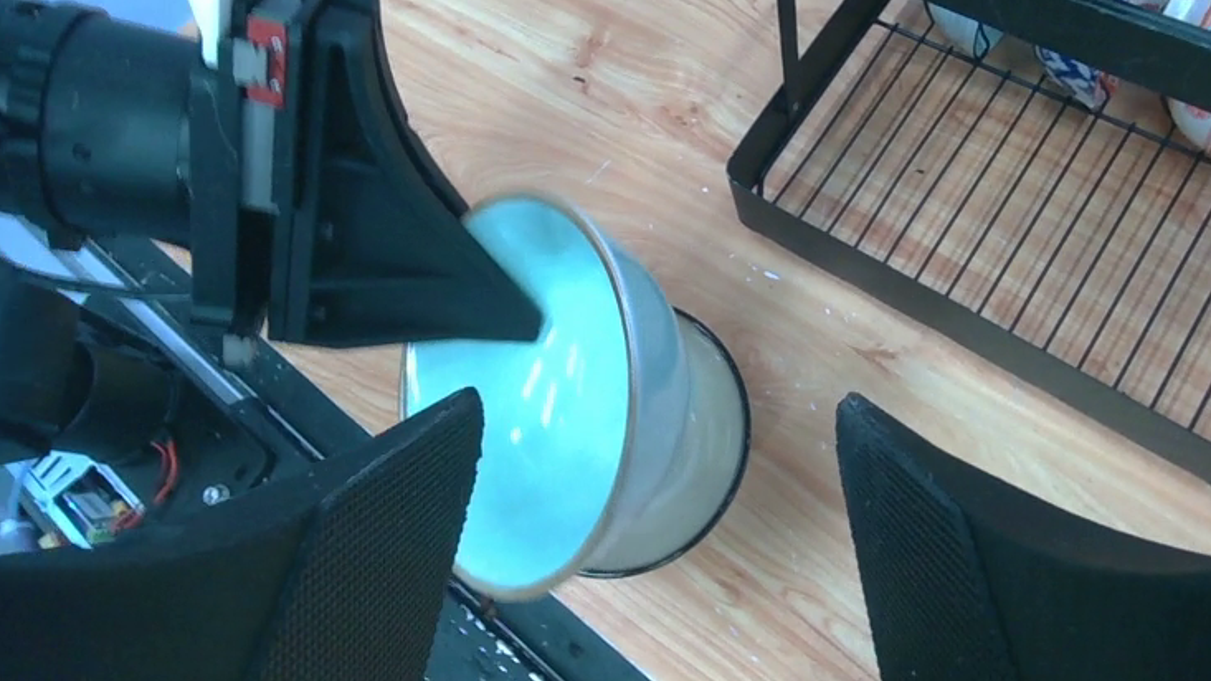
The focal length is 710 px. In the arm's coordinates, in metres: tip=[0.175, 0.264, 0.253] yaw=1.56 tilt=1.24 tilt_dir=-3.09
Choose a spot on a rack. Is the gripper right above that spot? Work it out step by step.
Rack: at (1162, 276)
Where the gripper would land: (764, 515)
Error right in the picture ≈ 0.215 m
Error up in the picture ≈ 0.115 m
Picture right, in the arm's axes = (cos(yaw), sin(yaw)) = (cos(1.56), sin(1.56)) = (0.011, 1.000)
Picture up, in the arm's axes = (-sin(yaw), cos(yaw)) = (-1.000, 0.011)
Move = error right × picture right + error up × picture up = 0.215 × (0.011, 1.000) + 0.115 × (-1.000, 0.011) = (-0.113, 0.216) m
New position = tip + move = (0.175, 0.264) + (-0.113, 0.216) = (0.062, 0.480) m
Length of the move = √((-0.113)² + 0.216²) = 0.244 m
Lined up (within 0.02 m)? 0.244 ≥ 0.02, so no
